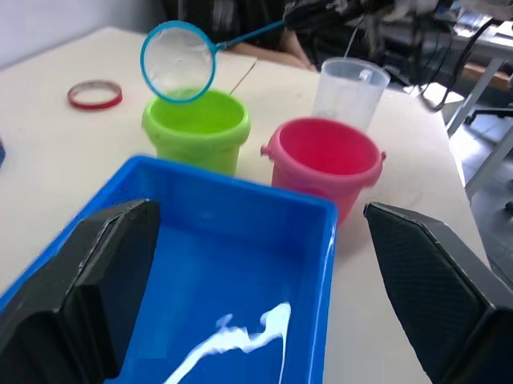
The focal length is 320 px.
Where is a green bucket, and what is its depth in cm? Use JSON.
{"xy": [193, 142], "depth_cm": 31.6}
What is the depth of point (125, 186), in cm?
28.2
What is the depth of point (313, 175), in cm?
28.4
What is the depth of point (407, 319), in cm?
7.7
